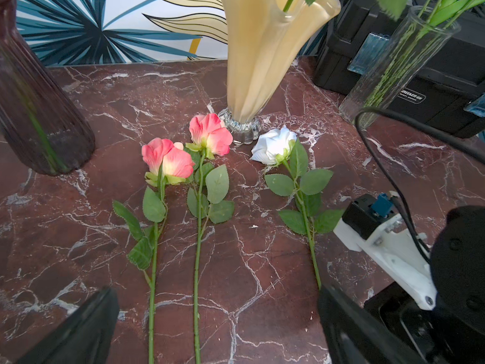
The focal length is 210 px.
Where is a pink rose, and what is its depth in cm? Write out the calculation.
Pixel: (212, 137)
Opposite edges: (191, 133), (232, 138)
Size in the image = √((232 − 191)² + (138 − 133)²) = 41 px
Real size ≈ 7.2 cm
Depth = focal length × real size / size in the image = 210 × 7.2 / 41 = 36.9 cm
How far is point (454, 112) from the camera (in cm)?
47.3
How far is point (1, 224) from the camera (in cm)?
28.6
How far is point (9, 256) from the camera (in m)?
0.27
